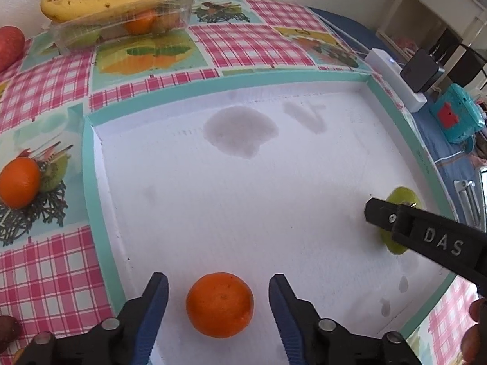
From this photo, how wide is the orange?
~1.4 in.

What's the length of the vector from the orange at (220, 304) to the shallow teal-rimmed tray at (251, 182)?
~3.6 in.

